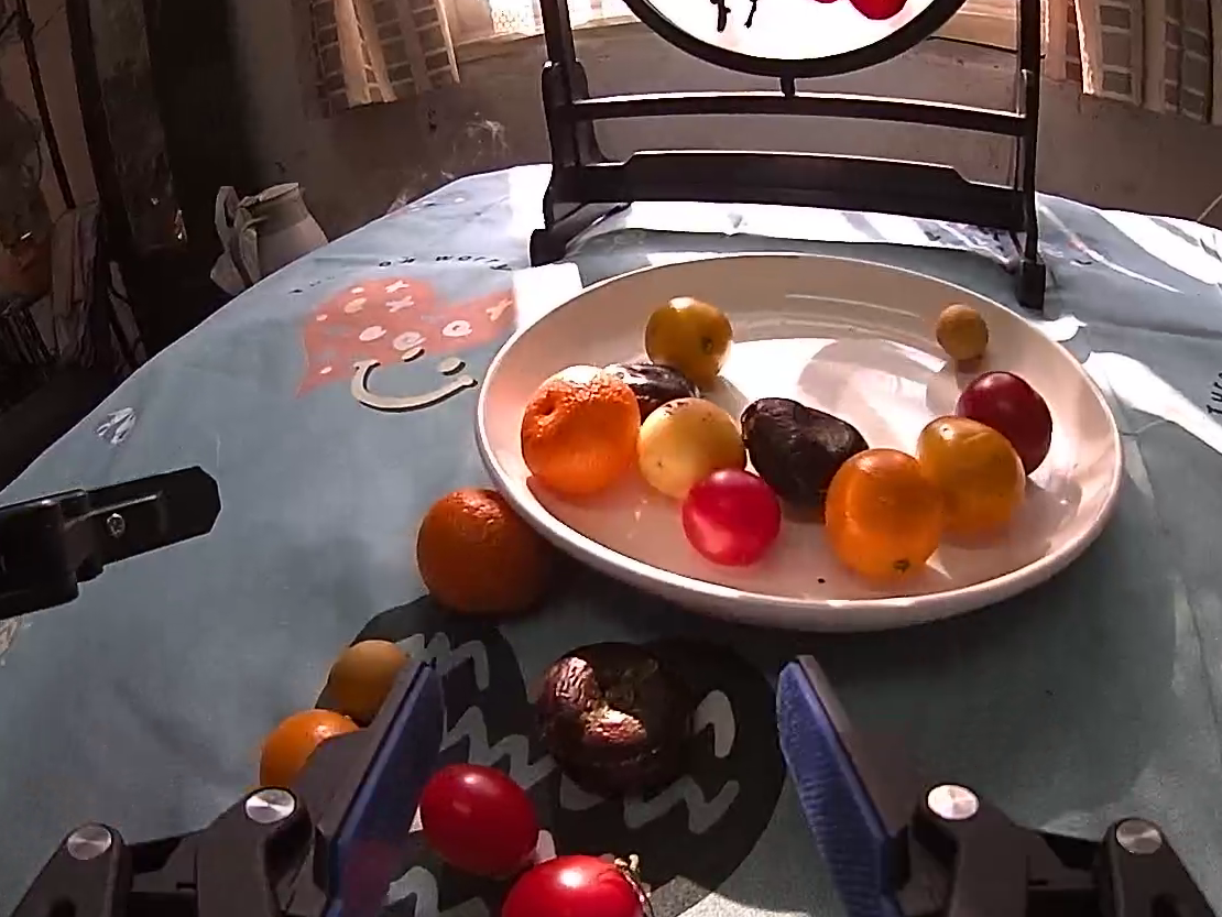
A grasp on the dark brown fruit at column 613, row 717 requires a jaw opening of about 4.0 centimeters.
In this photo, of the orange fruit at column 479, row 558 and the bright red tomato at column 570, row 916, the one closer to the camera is the bright red tomato.
